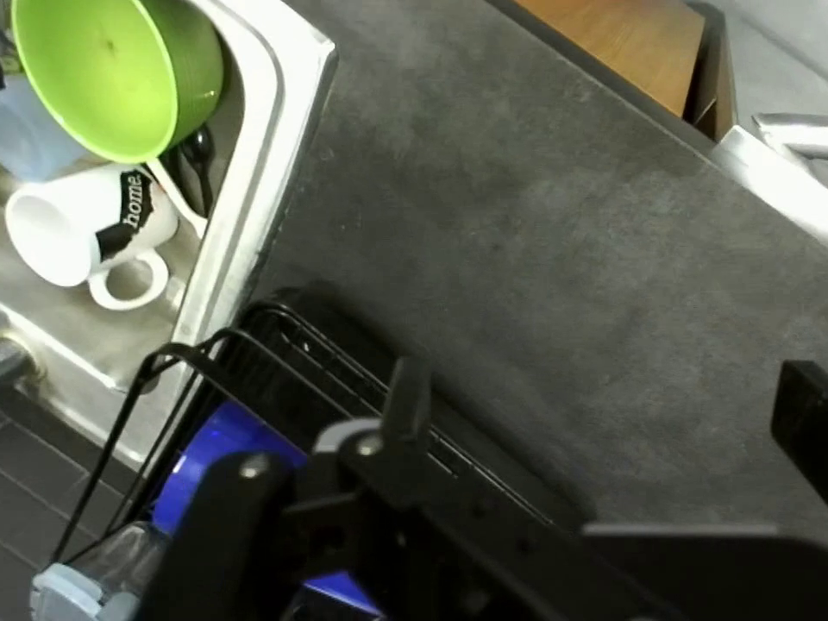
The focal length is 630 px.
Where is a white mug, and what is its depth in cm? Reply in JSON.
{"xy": [81, 224], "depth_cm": 55.4}
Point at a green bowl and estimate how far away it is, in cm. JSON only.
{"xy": [106, 77], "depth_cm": 52.5}
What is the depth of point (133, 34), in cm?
50.3
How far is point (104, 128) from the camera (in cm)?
52.6
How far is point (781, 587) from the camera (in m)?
0.085
